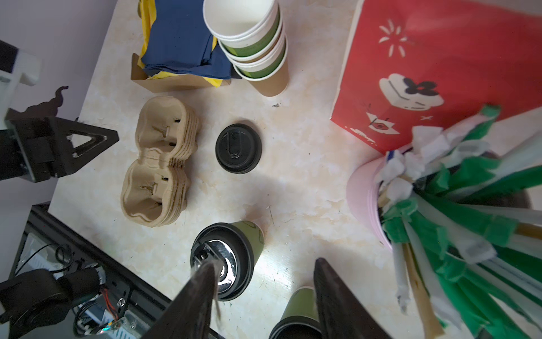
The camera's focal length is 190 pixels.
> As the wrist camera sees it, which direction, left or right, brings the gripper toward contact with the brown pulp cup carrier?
left
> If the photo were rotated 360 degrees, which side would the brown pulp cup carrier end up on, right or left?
left
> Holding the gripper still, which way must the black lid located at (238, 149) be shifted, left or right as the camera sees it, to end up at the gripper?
right
